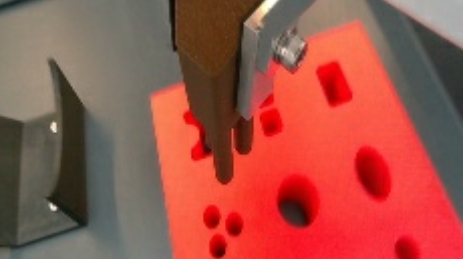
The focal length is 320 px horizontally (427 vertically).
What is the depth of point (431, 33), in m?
0.348
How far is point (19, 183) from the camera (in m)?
0.356
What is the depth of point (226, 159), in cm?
17.0
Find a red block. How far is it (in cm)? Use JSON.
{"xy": [339, 201], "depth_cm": 26.4}
